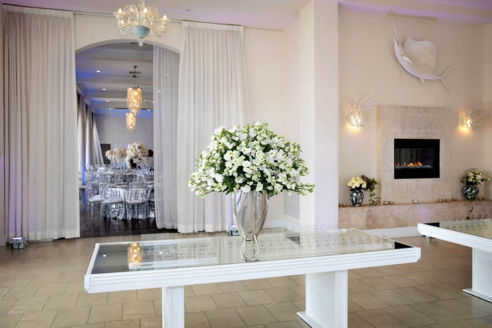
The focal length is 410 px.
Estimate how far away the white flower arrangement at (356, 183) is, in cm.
671.9
